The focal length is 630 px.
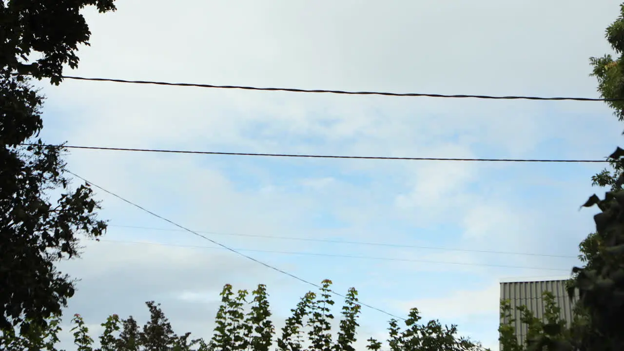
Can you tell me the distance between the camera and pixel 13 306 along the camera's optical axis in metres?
11.5

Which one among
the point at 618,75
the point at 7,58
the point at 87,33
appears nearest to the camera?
the point at 7,58

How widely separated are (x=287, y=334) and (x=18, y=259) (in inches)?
250

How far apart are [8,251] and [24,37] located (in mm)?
4032

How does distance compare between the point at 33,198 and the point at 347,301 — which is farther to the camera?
the point at 347,301

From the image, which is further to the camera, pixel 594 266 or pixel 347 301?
pixel 347 301

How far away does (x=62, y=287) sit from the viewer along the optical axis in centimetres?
1276

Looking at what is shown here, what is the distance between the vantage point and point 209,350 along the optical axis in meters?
15.3

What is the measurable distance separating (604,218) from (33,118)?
11345 millimetres

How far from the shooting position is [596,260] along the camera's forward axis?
3.21 metres

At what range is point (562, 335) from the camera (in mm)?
3273

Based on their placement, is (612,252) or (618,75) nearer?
(612,252)

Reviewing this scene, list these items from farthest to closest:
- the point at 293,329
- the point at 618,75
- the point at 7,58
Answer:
1. the point at 618,75
2. the point at 293,329
3. the point at 7,58

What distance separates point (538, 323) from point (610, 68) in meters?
17.8

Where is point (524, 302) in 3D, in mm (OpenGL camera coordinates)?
(7504, -4461, -22062)

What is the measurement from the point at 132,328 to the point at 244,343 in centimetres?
1592

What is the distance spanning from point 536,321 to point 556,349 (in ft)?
17.8

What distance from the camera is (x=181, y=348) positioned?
1602 centimetres

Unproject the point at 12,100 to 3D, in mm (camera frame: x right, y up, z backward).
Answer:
(-5599, 1410, -11711)

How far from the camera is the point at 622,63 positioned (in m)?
15.9

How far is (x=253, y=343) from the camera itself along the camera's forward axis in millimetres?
14930

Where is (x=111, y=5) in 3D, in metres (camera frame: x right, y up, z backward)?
(-3.91, 3.31, -12.19)

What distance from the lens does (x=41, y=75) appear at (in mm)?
11703
